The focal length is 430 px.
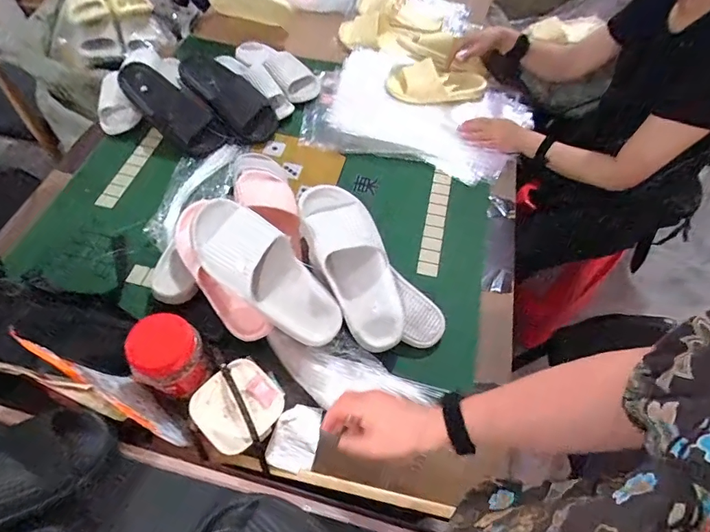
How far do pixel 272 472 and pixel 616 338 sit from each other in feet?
3.050

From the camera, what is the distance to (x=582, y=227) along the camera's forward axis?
1.239 metres

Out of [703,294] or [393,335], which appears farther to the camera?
[703,294]

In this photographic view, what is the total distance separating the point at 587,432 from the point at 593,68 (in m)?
1.105

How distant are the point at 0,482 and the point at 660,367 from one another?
66.3cm

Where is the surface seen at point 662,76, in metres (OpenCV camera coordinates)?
(0.792, -0.490, 1.110)

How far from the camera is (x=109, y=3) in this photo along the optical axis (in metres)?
1.134

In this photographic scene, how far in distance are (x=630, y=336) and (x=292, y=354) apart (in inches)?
35.29

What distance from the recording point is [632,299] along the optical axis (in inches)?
62.42

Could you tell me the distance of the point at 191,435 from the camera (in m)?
0.605

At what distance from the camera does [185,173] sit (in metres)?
0.936

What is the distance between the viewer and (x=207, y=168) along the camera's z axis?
2.990 feet

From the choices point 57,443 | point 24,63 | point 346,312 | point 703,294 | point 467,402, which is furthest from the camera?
point 703,294

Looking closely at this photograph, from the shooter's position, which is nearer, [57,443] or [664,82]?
[57,443]

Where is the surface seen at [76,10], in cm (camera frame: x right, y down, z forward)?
(-70.5, -64.8, 109.1)

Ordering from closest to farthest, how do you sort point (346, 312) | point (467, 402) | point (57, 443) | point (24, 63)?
point (467, 402) → point (57, 443) → point (346, 312) → point (24, 63)

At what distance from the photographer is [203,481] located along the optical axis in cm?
51.7

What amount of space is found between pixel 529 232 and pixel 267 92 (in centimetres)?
84.1

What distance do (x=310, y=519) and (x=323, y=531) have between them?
20 mm

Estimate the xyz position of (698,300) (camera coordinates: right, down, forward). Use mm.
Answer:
(1405, 142, 1761)

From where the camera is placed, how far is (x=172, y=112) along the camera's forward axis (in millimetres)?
955

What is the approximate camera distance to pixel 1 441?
1.615 ft

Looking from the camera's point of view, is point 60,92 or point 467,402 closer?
point 467,402
